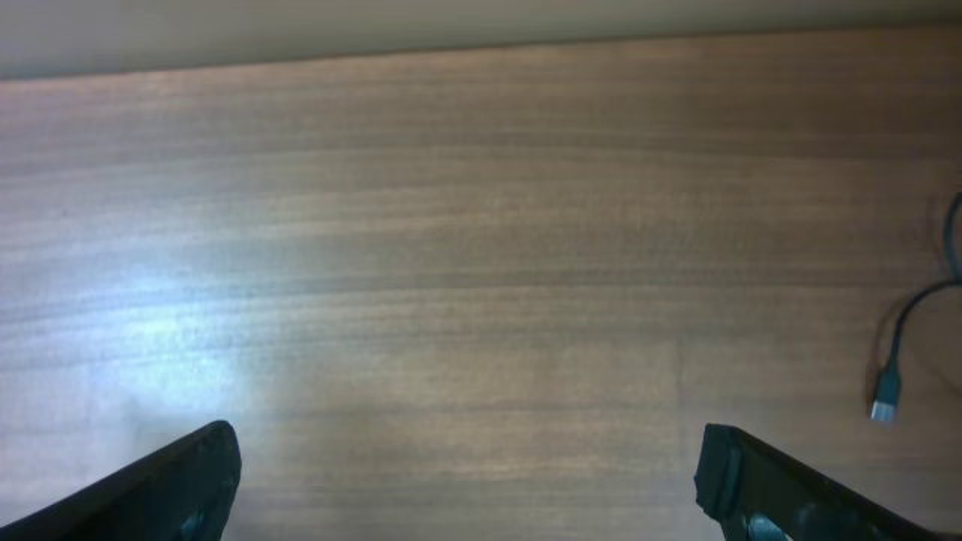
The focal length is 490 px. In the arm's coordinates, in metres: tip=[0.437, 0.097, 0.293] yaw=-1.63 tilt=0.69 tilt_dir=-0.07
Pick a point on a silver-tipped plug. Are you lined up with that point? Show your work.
Silver-tipped plug: pixel (886, 397)
Spot straight below the gripper: (475, 411)
Offset right in the picture ≈ 0.321 m
Offset up in the picture ≈ 0.011 m
Picture right, in the arm's axes = (cos(yaw), sin(yaw)) = (cos(-1.63), sin(-1.63)) = (-0.059, -0.998)
Picture up, in the arm's axes = (-sin(yaw), cos(yaw)) = (0.998, -0.059)
Move = offset right · picture right + offset up · picture up = 0.321 · (-0.059, -0.998) + 0.011 · (0.998, -0.059) = (-0.008, -0.321) m
New position = tip + move = (0.437, 0.097) + (-0.008, -0.321) = (0.429, -0.224) m
Length of the move = √((-0.008)² + (-0.321)²) = 0.321 m
Lined up (within 0.02 m)? 0.321 ≥ 0.02, so no
